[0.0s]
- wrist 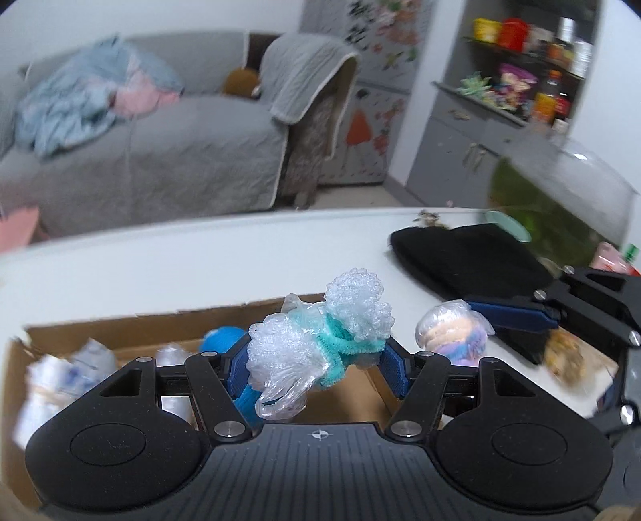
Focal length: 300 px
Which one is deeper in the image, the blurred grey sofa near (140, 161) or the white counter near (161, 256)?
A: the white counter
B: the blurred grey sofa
B
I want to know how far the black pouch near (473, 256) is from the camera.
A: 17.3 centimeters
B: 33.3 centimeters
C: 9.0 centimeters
B
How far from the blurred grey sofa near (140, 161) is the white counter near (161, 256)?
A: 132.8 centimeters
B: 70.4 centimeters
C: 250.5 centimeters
B
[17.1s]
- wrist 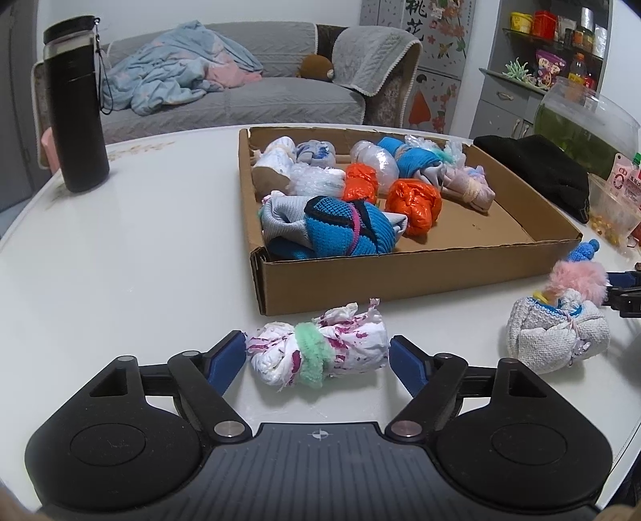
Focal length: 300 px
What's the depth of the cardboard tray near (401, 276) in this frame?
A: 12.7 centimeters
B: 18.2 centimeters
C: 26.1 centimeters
B
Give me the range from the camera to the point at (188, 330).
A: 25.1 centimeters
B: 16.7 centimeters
B
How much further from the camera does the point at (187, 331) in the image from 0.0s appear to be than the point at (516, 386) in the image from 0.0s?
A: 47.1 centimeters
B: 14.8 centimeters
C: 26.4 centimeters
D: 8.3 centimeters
B
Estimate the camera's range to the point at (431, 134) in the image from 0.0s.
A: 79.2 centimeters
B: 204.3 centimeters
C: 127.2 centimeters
C
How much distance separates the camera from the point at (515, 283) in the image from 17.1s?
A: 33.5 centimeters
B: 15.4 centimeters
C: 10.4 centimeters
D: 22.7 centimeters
D
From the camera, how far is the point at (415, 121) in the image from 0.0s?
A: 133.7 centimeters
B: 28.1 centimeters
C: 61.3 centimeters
A
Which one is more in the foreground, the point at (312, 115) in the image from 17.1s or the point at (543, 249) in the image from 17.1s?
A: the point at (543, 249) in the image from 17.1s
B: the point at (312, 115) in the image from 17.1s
A
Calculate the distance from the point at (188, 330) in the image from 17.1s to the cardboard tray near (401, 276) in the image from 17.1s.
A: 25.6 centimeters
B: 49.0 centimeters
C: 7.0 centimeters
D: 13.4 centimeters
D
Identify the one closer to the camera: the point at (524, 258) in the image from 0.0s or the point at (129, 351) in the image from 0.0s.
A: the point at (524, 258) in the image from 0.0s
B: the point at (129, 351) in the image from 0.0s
B
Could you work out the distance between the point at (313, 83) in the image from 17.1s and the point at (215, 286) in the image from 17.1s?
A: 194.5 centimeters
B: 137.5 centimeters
B
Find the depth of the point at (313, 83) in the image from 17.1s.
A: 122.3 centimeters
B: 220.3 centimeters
A
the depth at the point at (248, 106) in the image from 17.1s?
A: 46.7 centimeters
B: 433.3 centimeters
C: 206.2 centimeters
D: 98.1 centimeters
D
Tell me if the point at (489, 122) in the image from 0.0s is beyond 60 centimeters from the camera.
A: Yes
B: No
A
